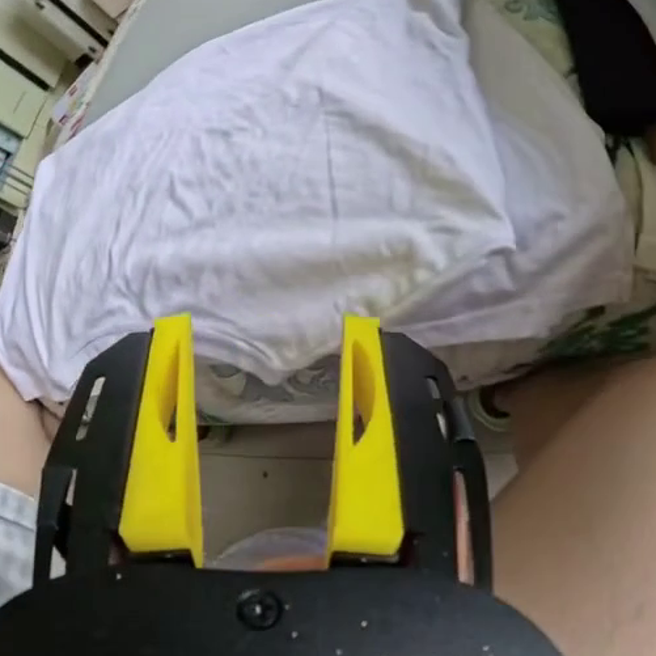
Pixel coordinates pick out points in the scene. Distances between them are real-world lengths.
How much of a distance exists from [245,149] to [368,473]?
0.787ft

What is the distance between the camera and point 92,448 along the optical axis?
65 mm

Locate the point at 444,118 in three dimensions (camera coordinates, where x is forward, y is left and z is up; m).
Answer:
(0.206, -0.077, 0.129)

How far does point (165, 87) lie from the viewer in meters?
0.304

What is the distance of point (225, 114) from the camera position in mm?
259

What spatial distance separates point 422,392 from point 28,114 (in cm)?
271.7

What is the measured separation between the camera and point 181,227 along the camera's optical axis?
24.0cm

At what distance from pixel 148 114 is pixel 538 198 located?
0.349 m

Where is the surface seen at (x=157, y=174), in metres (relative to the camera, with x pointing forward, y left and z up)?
(0.268, 0.139, 0.129)

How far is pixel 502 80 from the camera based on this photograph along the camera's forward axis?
0.200 metres

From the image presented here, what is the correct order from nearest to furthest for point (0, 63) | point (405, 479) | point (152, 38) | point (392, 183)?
point (405, 479), point (392, 183), point (152, 38), point (0, 63)

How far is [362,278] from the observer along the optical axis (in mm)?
205

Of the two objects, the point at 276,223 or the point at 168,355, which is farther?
the point at 276,223

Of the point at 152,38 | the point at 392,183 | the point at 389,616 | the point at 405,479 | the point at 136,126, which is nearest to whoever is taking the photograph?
the point at 389,616

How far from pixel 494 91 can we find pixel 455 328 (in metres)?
0.155

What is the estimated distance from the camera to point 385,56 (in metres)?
0.233

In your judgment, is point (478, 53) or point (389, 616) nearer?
point (389, 616)

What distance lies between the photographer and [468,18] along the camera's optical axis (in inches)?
8.91

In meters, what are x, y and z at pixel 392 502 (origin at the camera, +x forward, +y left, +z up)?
(0.067, -0.013, -0.033)

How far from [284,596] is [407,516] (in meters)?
0.029

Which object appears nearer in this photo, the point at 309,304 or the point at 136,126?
the point at 309,304

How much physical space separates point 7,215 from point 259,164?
6.868 ft

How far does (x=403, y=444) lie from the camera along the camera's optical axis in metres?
0.078
